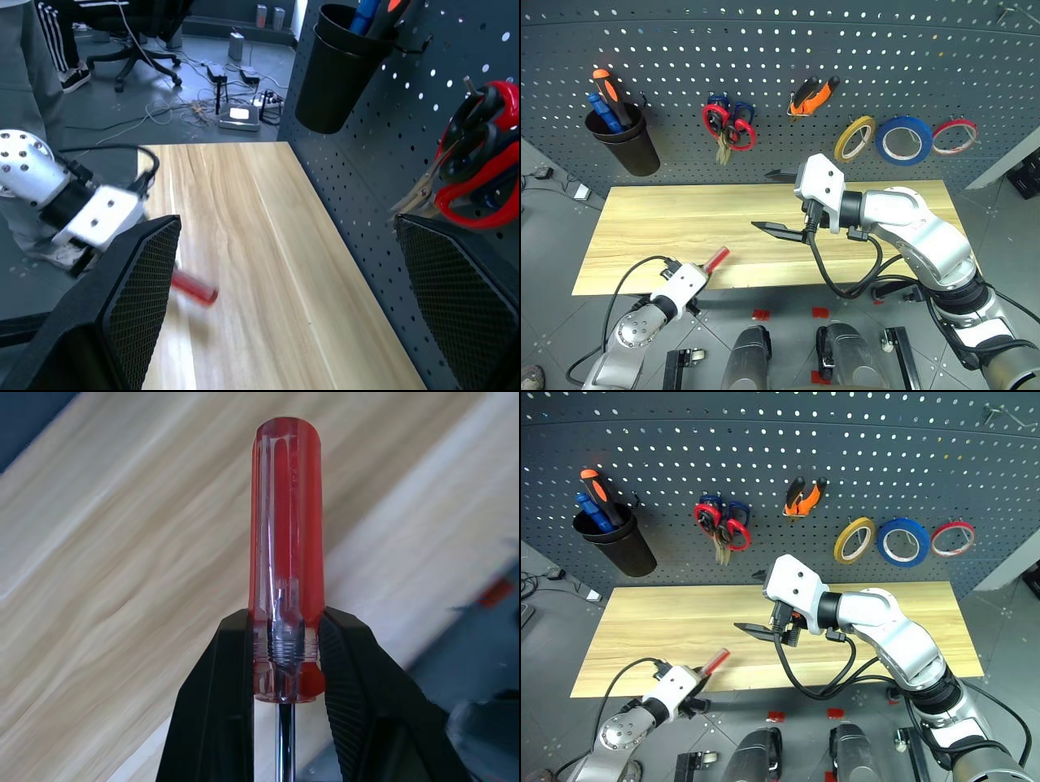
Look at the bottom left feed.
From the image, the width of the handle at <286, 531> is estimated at 2 centimeters.
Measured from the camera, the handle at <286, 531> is 10 centimeters away.
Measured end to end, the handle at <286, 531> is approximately 9 centimeters.
